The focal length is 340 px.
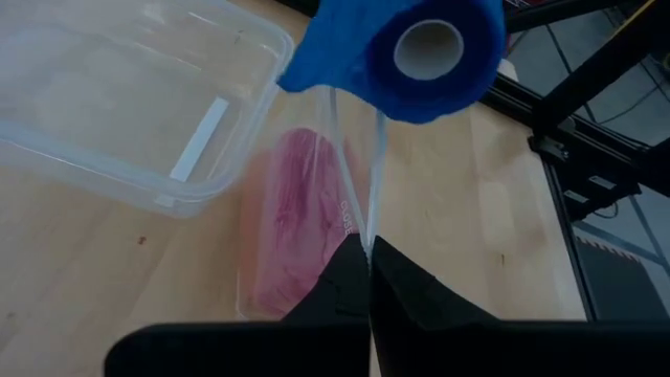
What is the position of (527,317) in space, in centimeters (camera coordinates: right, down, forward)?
(16.9, 11.3, 30.0)

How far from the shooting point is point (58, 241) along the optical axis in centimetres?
19.5

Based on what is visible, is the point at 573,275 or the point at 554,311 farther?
the point at 573,275

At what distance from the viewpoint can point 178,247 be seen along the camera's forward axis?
0.719 feet

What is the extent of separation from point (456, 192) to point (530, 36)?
361.3cm

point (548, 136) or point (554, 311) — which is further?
point (548, 136)

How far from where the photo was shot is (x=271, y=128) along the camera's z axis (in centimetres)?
30.7

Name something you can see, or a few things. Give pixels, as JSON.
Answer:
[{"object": "clear bag", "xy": [360, 226]}]

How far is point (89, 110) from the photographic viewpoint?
9.77 inches

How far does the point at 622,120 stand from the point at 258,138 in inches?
143.16

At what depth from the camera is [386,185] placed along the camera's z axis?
324 mm

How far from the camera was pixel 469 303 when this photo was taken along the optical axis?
6.5 cm

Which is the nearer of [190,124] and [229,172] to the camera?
[229,172]

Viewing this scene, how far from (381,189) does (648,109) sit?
4.303 m

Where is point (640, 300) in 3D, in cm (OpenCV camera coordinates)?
(145.1, 51.9, 160.7)

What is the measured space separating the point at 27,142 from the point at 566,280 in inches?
17.45

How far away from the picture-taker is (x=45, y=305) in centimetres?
17.7

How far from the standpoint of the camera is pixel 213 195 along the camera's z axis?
0.175 metres
